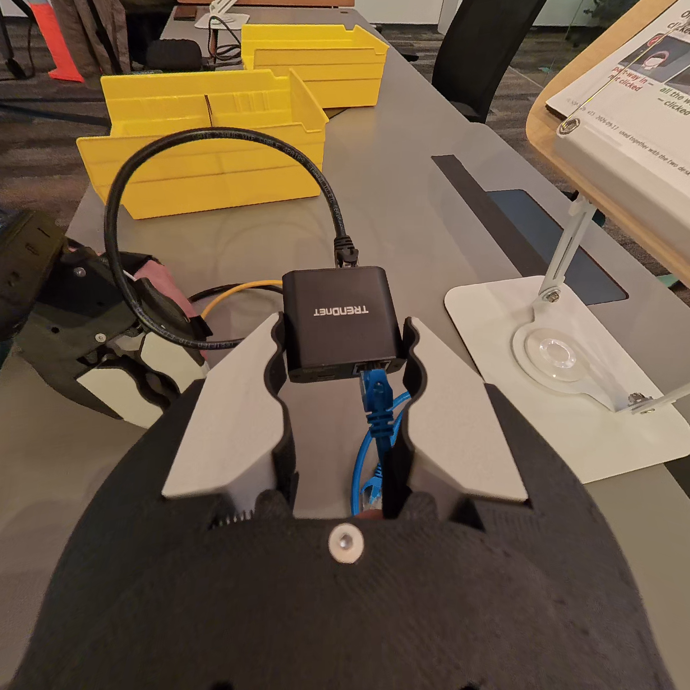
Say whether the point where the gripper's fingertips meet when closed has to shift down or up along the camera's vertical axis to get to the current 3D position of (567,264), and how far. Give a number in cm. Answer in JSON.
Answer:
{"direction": "up", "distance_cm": 6.7}

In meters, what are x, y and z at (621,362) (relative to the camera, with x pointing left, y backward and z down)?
(-0.290, -0.303, 0.018)

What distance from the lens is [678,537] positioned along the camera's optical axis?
0.223m

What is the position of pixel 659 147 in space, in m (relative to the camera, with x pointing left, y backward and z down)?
(-0.189, -0.174, -0.118)

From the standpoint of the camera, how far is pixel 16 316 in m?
0.117

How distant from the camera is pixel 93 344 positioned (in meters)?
0.191

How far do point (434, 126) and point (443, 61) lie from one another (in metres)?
0.806

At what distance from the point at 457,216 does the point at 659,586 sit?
1.446ft

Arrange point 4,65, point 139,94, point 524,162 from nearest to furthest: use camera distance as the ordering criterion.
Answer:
1. point 139,94
2. point 524,162
3. point 4,65

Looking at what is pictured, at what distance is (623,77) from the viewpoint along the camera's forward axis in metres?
0.200

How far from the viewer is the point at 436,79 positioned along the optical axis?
3.761 ft

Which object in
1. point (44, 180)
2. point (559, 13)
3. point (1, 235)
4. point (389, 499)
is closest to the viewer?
point (389, 499)

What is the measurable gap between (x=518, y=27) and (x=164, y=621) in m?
1.337

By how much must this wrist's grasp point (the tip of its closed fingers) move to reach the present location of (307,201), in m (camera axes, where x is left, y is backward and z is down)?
(0.058, -0.295, -0.207)

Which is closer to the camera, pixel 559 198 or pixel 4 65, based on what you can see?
pixel 559 198

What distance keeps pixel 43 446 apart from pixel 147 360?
0.131 meters

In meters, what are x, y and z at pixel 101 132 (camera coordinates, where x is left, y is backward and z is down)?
(1.656, -1.972, -1.448)

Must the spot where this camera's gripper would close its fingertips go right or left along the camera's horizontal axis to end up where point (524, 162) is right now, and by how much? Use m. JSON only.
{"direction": "right", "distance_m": 0.343}

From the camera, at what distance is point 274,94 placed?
48.4 cm

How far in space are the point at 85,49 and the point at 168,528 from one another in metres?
2.761

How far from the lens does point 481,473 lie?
0.214 feet

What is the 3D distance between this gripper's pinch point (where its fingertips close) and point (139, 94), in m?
0.552

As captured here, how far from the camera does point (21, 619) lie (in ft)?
0.594

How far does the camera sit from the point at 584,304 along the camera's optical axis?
0.348 meters

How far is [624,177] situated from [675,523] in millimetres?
264

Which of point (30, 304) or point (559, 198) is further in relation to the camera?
point (559, 198)

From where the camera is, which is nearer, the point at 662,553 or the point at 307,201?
the point at 662,553
